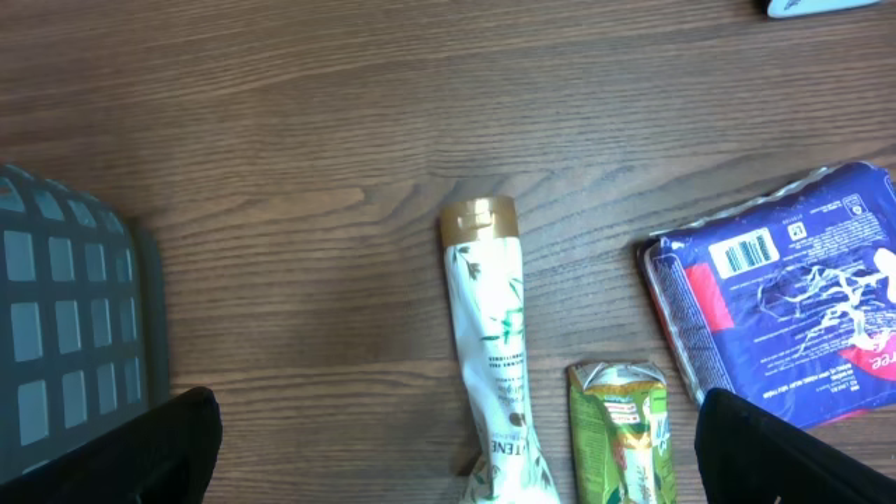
(1) The gold cap at pixel (478, 219) is how far from the camera in mm? A rough figure will do. Digits only.
Solution: 268
(2) The glossy purple foil snack packet at pixel (770, 275) is how far from the camera in mm? A rough figure will do. Digits only.
Solution: 243
(3) The tube at pixel (511, 478) is how far from the camera in mm? A rough figure will do. Digits only.
Solution: 248
(4) Find the distance between the tube at pixel (511, 478) and the glossy purple foil snack packet at pixel (770, 275). I need it in mm. A rough figure will do. Digits only.
Solution: 178
(5) How much is the width of the gold cap at pixel (478, 219) in mm? A rough figure will do. Digits only.
Solution: 25
(6) Measure longest side of the gold cap at pixel (478, 219). I need it in mm. A rough figure will do. Digits only.
Solution: 46
